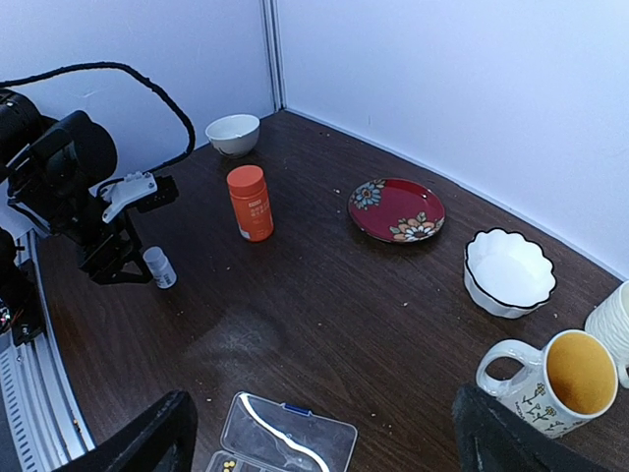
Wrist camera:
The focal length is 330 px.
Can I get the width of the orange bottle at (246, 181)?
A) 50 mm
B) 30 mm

A) 50 mm

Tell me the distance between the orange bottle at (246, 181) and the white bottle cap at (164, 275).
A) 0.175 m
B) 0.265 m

A) 0.175 m

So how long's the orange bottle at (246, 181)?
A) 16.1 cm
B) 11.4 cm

B) 11.4 cm

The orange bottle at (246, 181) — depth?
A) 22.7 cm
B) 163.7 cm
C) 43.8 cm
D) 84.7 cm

C) 43.8 cm

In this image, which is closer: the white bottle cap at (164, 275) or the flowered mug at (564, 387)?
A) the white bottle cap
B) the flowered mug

B) the flowered mug

